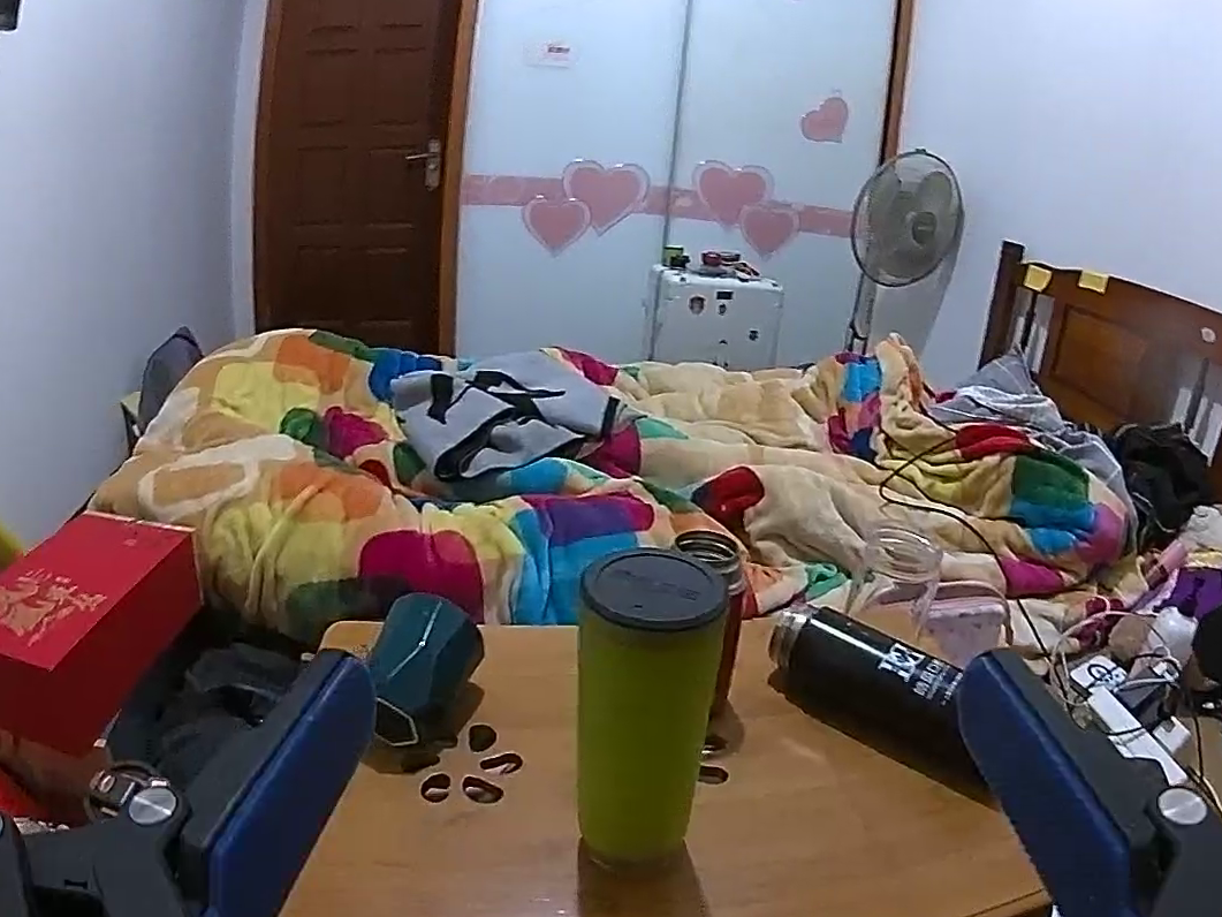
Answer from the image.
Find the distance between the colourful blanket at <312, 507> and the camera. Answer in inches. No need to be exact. 27 inches
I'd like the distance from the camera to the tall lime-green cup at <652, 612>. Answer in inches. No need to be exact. 11 inches
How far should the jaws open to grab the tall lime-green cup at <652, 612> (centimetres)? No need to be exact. 6 centimetres
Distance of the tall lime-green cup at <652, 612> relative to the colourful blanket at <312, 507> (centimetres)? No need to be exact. 56 centimetres
